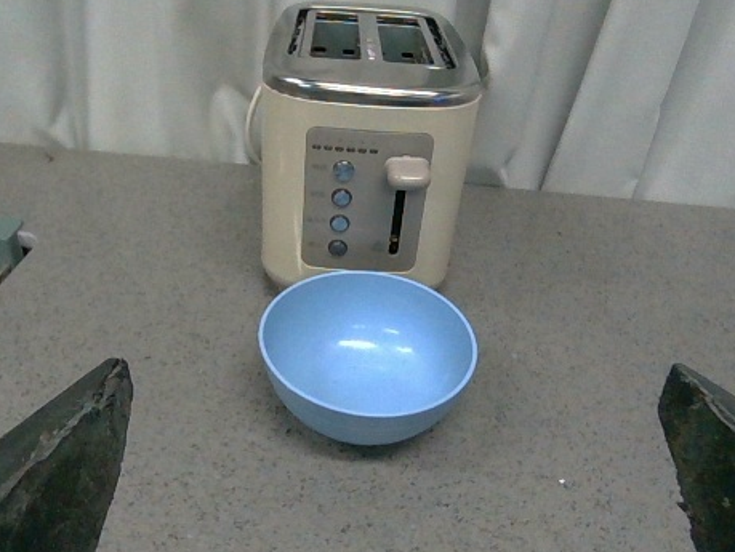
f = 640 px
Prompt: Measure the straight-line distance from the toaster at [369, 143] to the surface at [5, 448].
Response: approx. 37.2 cm

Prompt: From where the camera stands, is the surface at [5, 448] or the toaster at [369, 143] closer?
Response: the surface at [5, 448]

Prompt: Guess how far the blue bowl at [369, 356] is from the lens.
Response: approx. 46.1 cm

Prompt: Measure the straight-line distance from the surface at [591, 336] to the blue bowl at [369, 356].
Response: approx. 18.7 cm

